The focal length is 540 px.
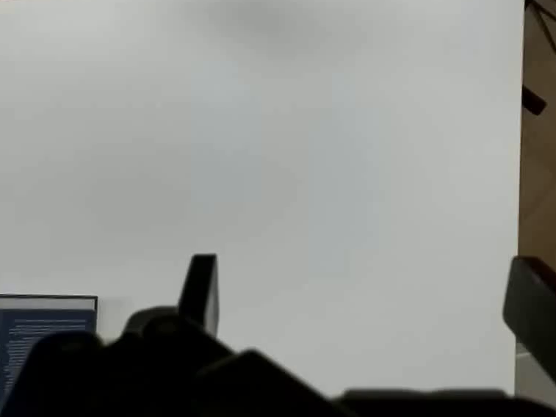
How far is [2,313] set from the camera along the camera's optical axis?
0.605 m

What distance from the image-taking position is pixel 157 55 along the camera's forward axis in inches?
24.01

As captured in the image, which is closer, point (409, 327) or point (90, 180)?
point (90, 180)

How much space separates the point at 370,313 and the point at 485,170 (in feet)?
0.872

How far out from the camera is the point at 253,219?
2.315 feet

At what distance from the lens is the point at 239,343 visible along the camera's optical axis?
75.7 centimetres

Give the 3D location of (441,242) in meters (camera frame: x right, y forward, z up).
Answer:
(0.241, 0.802, -0.051)

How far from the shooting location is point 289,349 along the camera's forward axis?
30.88 inches

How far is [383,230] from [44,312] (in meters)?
0.454

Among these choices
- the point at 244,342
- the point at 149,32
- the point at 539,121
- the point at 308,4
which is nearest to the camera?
the point at 149,32

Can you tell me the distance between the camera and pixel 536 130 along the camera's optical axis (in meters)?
1.688

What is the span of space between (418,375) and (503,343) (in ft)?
0.512

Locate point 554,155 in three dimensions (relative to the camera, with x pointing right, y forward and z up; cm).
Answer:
(87.8, 173.7, 16.9)

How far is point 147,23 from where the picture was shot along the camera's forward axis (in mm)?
597

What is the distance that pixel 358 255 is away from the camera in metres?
0.768

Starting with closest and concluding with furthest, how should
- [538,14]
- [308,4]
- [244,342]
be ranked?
[308,4], [244,342], [538,14]

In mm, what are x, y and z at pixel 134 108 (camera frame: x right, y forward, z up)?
(-166, 621, 116)

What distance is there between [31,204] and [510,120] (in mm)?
641

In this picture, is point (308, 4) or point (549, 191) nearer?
point (308, 4)

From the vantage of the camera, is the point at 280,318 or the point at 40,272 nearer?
the point at 40,272

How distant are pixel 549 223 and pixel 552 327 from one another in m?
1.876

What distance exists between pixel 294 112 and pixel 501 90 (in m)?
0.297

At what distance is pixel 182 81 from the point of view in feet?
2.056
